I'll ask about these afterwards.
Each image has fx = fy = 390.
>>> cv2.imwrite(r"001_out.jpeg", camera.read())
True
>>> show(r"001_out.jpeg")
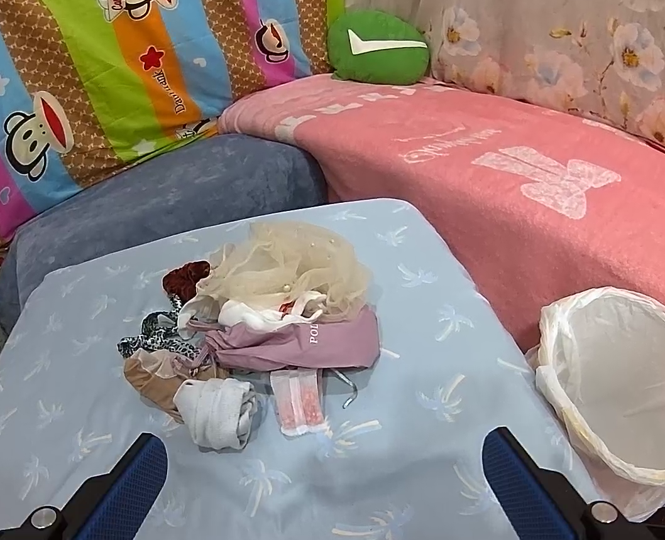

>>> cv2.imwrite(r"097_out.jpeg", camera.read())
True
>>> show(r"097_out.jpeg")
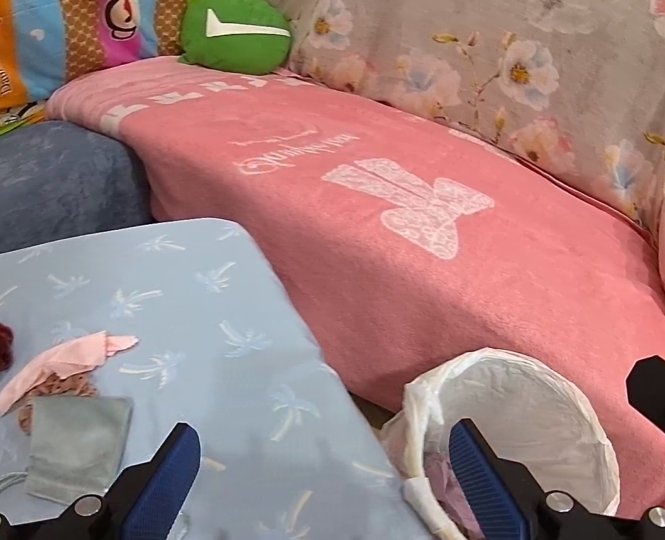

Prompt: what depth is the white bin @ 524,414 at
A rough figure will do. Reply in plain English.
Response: As far as I can tell, the white bin @ 524,414 is 396 mm from the camera.

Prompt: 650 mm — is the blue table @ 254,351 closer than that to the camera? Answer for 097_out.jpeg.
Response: yep

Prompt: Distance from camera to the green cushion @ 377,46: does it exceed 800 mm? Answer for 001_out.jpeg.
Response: yep

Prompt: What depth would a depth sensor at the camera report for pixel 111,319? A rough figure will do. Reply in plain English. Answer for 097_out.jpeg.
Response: Along the camera's viewing axis, pixel 111,319 is 321 mm out.

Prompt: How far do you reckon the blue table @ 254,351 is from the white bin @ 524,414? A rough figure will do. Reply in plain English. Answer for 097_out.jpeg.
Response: The Euclidean distance from the blue table @ 254,351 to the white bin @ 524,414 measures 321 mm.

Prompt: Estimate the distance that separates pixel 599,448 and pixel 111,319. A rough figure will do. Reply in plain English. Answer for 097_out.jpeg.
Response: The vector from pixel 599,448 to pixel 111,319 has a length of 516 mm.

